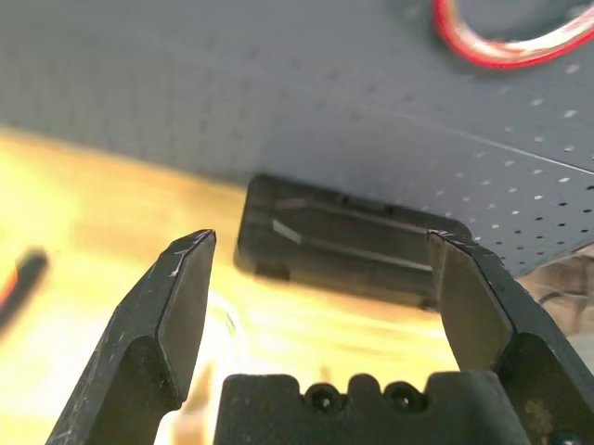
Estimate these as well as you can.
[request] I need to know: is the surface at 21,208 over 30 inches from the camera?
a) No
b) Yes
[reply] a
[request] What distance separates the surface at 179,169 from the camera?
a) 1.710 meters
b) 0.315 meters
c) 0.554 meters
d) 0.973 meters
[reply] b
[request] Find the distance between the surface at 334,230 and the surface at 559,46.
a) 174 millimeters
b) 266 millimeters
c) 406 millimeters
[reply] a
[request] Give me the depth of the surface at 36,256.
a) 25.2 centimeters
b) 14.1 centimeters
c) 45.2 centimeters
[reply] a
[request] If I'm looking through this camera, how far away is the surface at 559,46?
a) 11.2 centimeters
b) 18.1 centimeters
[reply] b
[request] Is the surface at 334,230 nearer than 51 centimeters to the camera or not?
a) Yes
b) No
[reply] a
